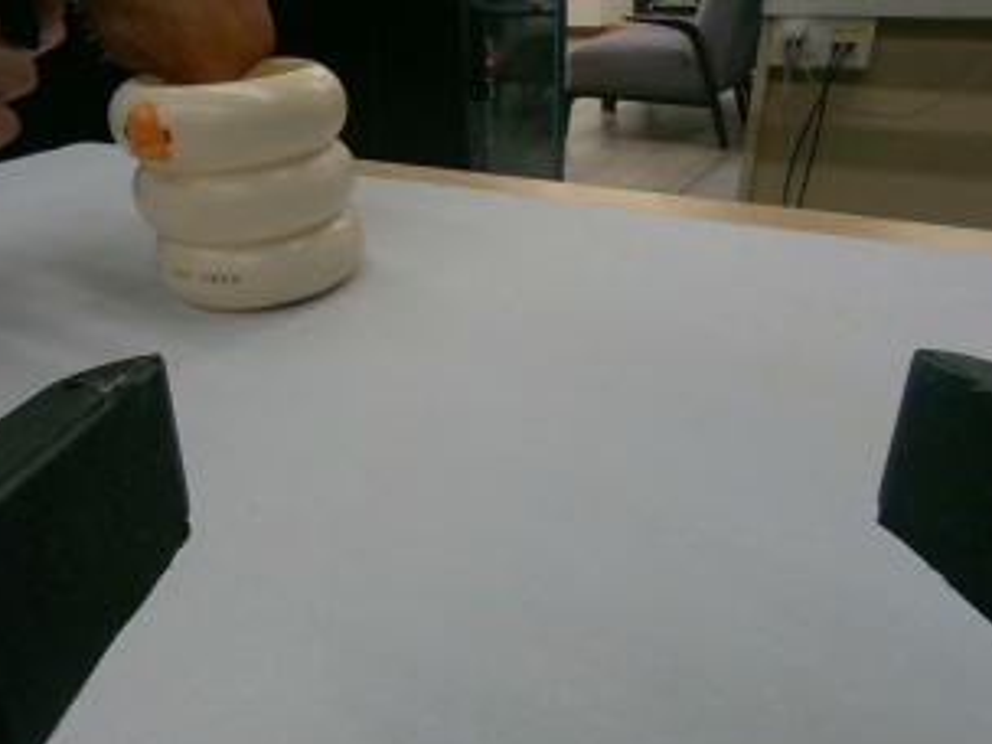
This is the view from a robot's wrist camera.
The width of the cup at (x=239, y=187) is 9.8 centimeters.
